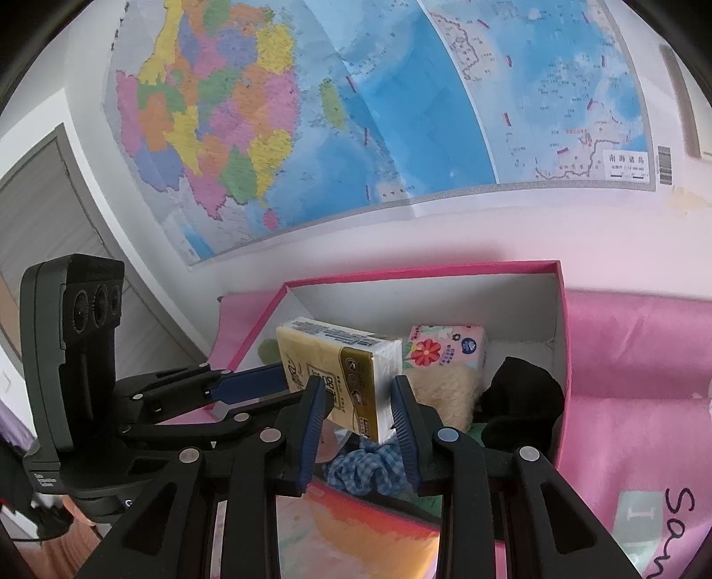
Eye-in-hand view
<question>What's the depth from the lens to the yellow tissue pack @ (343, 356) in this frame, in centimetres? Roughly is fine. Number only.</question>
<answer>13</answer>
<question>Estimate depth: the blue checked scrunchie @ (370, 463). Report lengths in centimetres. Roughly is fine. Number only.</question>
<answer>16</answer>
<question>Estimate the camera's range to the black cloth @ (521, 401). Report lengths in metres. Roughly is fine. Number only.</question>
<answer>0.12</answer>
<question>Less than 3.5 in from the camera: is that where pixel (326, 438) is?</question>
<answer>No</answer>
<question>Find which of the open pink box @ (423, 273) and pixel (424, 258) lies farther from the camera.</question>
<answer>pixel (424, 258)</answer>
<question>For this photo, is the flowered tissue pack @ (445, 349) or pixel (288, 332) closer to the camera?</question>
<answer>pixel (288, 332)</answer>
